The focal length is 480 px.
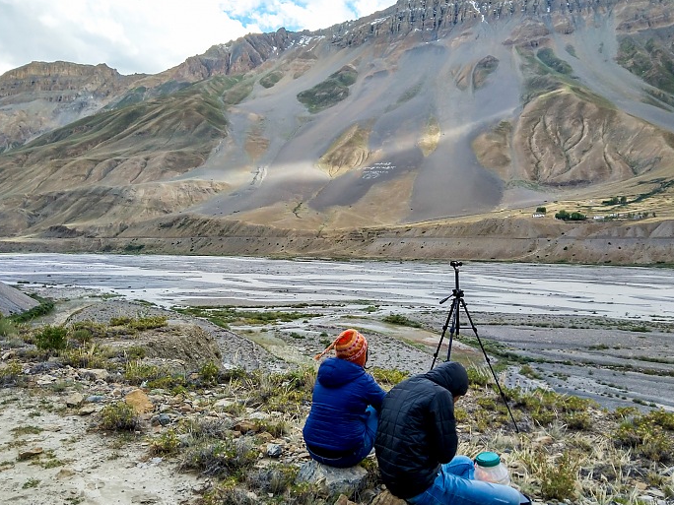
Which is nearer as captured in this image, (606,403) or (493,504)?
(493,504)

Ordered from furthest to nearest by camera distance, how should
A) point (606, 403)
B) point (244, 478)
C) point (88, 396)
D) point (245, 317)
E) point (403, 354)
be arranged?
point (245, 317) > point (403, 354) > point (606, 403) > point (88, 396) > point (244, 478)

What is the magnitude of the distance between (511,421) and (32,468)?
25.0 feet

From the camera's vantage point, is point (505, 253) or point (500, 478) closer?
point (500, 478)

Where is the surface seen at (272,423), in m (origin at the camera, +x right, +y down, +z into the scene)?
(-0.92, 2.43, 6.75)

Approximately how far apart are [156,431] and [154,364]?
5.23 m

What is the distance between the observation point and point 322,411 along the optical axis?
4.96 m

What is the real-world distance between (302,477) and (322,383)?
1101 millimetres

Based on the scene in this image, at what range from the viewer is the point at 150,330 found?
50.4 ft

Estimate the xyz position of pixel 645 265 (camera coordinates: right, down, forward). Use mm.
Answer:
(39313, 1669, 61055)

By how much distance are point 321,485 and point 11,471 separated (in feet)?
11.5

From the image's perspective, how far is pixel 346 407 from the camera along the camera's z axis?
485 cm

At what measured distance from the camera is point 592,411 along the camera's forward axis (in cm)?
1016

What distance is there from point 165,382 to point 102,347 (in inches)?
160

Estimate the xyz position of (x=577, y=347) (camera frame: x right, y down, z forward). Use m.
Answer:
(11.36, 4.52, 22.58)

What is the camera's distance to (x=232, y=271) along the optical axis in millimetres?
65957

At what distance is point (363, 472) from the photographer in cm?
503

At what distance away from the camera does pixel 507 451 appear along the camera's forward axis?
6722 mm

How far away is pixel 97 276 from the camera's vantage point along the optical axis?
57.3 meters

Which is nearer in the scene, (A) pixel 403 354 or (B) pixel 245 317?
(A) pixel 403 354

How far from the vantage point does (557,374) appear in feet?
59.2

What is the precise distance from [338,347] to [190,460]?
7.77 feet

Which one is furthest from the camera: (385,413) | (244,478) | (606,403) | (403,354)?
(403,354)
